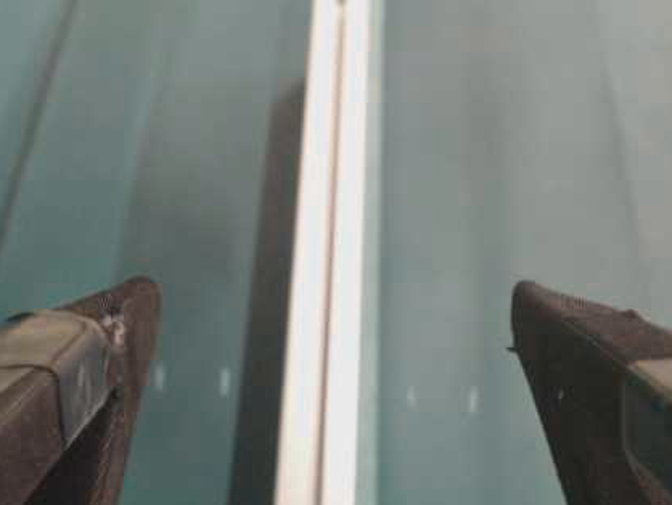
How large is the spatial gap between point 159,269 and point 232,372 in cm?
7.2

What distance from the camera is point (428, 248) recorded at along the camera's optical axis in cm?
54.1

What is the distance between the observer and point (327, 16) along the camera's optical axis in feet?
1.905

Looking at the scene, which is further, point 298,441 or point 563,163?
point 563,163

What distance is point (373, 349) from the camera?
1.598ft

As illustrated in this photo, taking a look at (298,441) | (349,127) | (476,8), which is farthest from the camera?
(476,8)

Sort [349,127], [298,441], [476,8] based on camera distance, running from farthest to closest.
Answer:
[476,8] → [349,127] → [298,441]

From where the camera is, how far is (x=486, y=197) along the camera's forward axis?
0.567m

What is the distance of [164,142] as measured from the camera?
57.3cm

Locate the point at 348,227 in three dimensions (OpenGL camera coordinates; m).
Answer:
(0.006, 0.012, -0.484)

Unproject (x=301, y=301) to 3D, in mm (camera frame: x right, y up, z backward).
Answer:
(-16, -22, -461)

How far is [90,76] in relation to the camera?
1.973 ft

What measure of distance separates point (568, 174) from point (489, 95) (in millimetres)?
75

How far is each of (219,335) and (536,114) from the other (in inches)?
9.64

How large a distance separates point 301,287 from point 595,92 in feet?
0.870

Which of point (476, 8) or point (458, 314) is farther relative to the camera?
point (476, 8)

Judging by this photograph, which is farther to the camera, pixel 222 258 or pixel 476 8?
pixel 476 8

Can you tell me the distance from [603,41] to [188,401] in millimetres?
372

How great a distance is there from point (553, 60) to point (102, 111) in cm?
28.1

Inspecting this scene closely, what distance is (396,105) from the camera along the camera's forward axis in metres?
0.609

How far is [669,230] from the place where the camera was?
0.560 m

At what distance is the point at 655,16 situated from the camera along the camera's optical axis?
68.4cm

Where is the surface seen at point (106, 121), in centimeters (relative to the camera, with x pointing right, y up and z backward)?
(-12.9, 7.4, -57.9)
